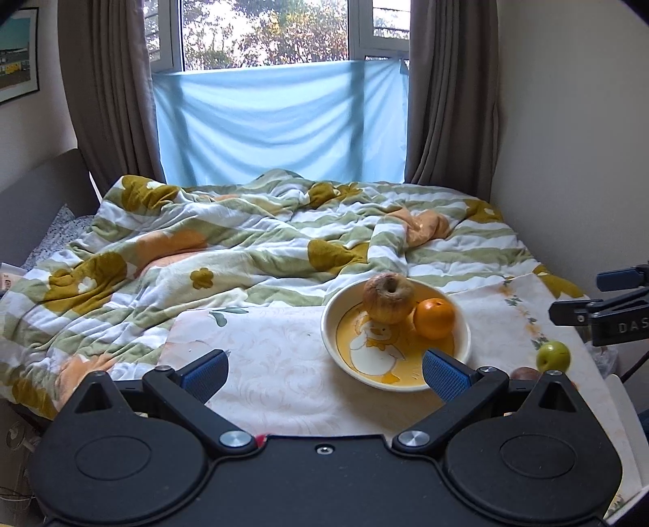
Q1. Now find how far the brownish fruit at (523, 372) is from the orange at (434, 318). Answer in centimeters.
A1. ~13.7 cm

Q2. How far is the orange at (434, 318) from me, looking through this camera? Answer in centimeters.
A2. ~36.3 cm

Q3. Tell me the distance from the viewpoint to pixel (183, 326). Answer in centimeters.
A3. ~41.8 cm

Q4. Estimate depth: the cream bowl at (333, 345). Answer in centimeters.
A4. ~36.8 cm

